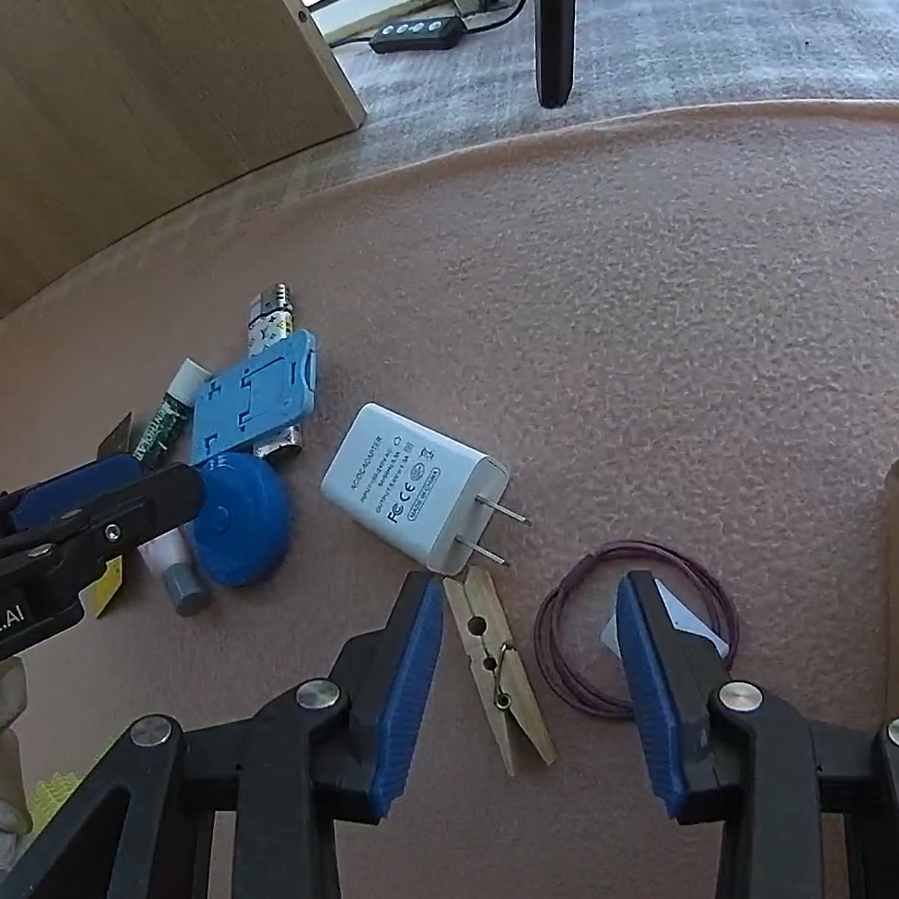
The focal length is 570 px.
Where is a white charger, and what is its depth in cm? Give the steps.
Pixel: (413, 484)
Edge pixels: (400, 549), (456, 441)
Span in the image = √((456 - 400)² + (549 - 441)²) = 122 px
True span ≈ 3.4 cm
Distance = focal length × true span / span in the image = 570 × 3.4 / 122 = 15.9 cm
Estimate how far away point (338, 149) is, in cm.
27.2
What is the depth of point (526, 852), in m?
0.135
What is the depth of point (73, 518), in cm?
11.7
